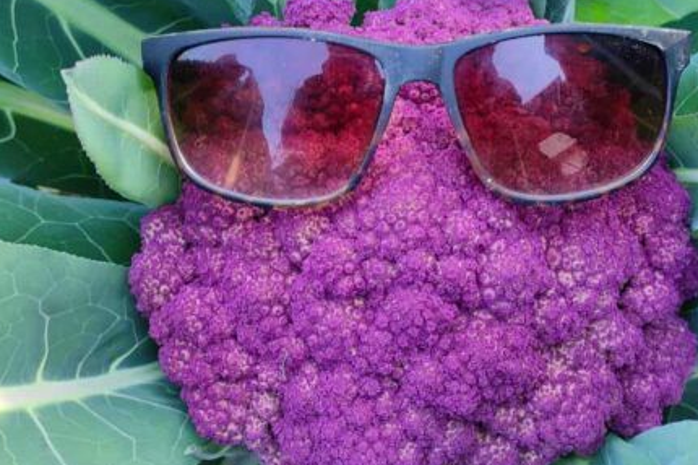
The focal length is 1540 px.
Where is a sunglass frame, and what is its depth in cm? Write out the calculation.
Location: (414, 72)
Edges: (156, 91), (677, 82)
Apparent size = √((677 − 156)² + (91 − 82)²) = 521 px
Physical size ≈ 13.7 cm
Depth = focal length × physical size ÷ apparent size = 1540 × 13.7 ÷ 521 = 40.5 cm
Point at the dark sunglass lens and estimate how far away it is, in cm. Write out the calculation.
Location: (275, 114)
Edges: (169, 111), (377, 117)
Apparent size = √((377 − 169)² + (117 − 111)²) = 208 px
Physical size ≈ 5.5 cm
Depth = focal length × physical size ÷ apparent size = 1540 × 5.5 ÷ 208 = 40.7 cm
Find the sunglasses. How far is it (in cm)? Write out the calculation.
Location: (353, 93)
Edges: (163, 108), (669, 103)
Apparent size = √((669 − 163)² + (108 − 103)²) = 506 px
Physical size ≈ 13.4 cm
Depth = focal length × physical size ÷ apparent size = 1540 × 13.4 ÷ 506 = 40.8 cm
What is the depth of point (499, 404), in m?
0.41
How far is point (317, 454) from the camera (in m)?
0.41
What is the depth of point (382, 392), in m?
0.41
